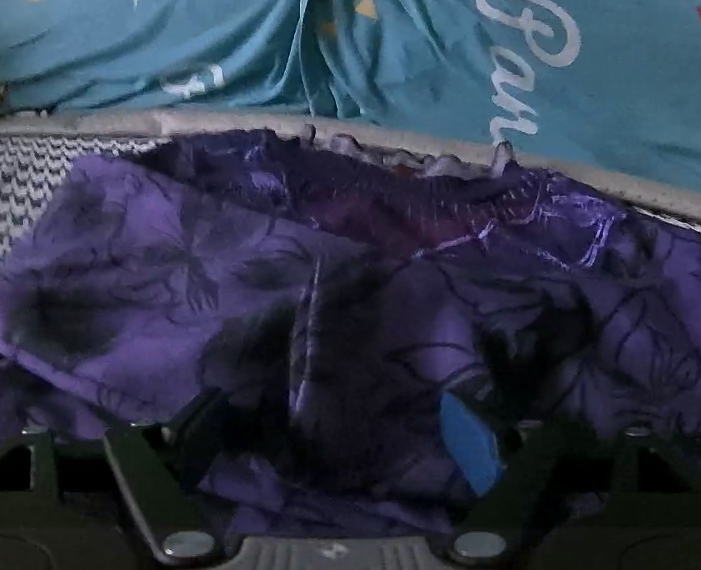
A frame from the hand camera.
What's the z-distance of the spot at [306, 450] from the camera in centimeters? Roughly is fine. Reply in plain English.
16 centimeters.
I'd like to know which is nearer the camera: the spot at [313, 483] or the spot at [442, 46]. Reply in plain English.
The nearer one is the spot at [313, 483].
If you measured straight from the spot at [215, 112] to the spot at [313, 483] with a ruler, what would you get in centimeters? Roughly is fine. Reply in plain English.
My estimate is 34 centimeters.
What is the distance between the camera and the spot at [256, 285] in centimeters? Roughly is fine. Reply in plain English.
The camera is 22 centimeters from the spot at [256, 285].
Can you see whether the spot at [535, 68] or the spot at [191, 62] is farther from the camera? Reply in plain English.
It's the spot at [191, 62].
Depth estimate for the spot at [215, 112], please. [centimeters] Roughly is fine. Reply in plain English.
The spot at [215, 112] sits about 40 centimeters away.
So how far is the spot at [535, 68] from the spot at [256, 285] in centimeters? Roughly is fine. Reply in plain English.
They're about 27 centimeters apart.
Tell me the distance between the spot at [442, 46] and the spot at [306, 450]. [centimeters] Roughly is fine. Reply in plain English.
Looks like 31 centimeters.
